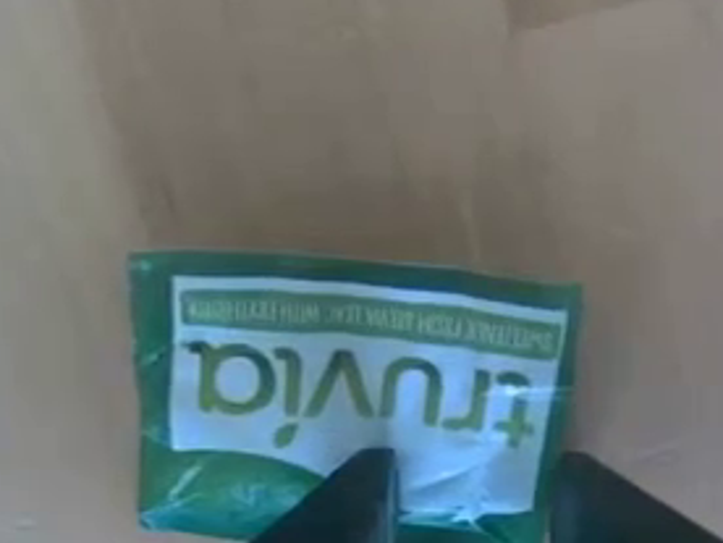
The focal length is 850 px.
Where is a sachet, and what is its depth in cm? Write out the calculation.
Pixel: (451, 512)
Edge pixels: (138, 381), (562, 428)
Apparent size = sqrt((562 - 138)^2 + (428 - 381)^2) = 427 px
True size ≈ 4.8 cm
Depth = focal length * true size / apparent size = 850 * 4.8 / 427 = 9.6 cm
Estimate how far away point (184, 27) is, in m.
0.09
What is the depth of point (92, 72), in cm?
9.0
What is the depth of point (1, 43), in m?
0.09
